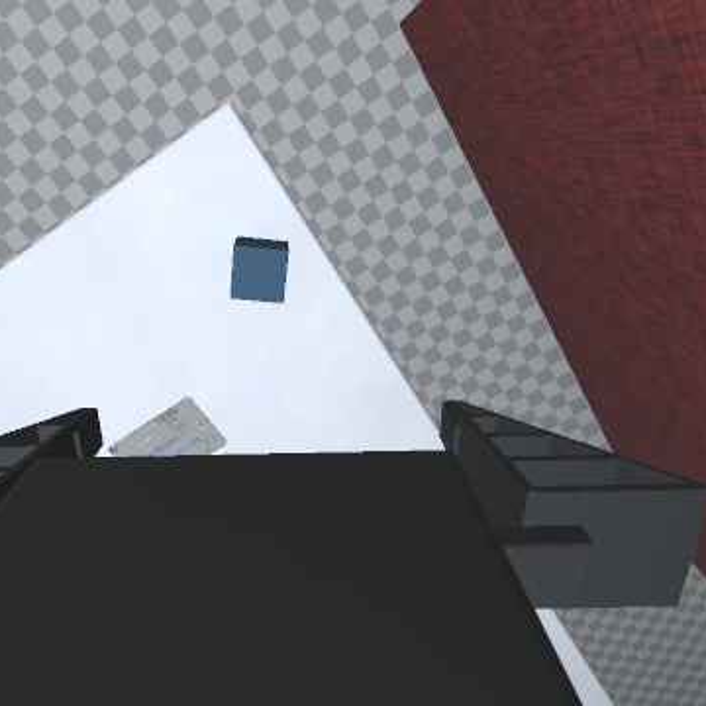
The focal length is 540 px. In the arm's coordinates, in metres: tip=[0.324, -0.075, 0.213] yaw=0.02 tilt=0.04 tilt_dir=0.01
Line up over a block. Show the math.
Block: at (259, 269)
Going straight down, the gripper lands at: (275, 263)
Offset right in the image ≈ -0.011 m
Offset up in the image ≈ -0.004 m
Image right, in the arm's axes = (cos(yaw), sin(yaw)) = (cos(0.02), sin(0.02)) = (1.000, 0.020)
Image up, in the arm's axes = (-sin(yaw), cos(yaw)) = (-0.020, 1.000)
Move = offset right * image right + offset up * image up = -0.011 * (1.000, 0.020) + (-0.004) * (-0.020, 1.000) = (-0.011, -0.004) m
Target = tip + move = (0.324, -0.075) + (-0.011, -0.004) = (0.313, -0.079) m
Distance to move = sqrt((-0.011)^2 + (-0.004)^2) = 0.012 m
Lined up before moving (within 0.02 m)? 0.012 < 0.02, so yes
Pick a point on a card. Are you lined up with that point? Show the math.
Card: at (173, 434)
Going straight down, the gripper lands at: (275, 263)
Offset right in the image ≈ -0.090 m
Offset up in the image ≈ -0.148 m
Image right, in the arm's axes = (cos(yaw), sin(yaw)) = (cos(0.02), sin(0.02)) = (1.000, 0.020)
Image up, in the arm's axes = (-sin(yaw), cos(yaw)) = (-0.020, 1.000)
Move = offset right * image right + offset up * image up = -0.090 * (1.000, 0.020) + (-0.148) * (-0.020, 1.000) = (-0.087, -0.150) m
Target = tip + move = (0.324, -0.075) + (-0.087, -0.150) = (0.237, -0.225) m
Distance to move = sqrt((-0.087)^2 + (-0.150)^2) = 0.173 m
Lined up (within 0.02 m)? 0.173 >= 0.02, so no
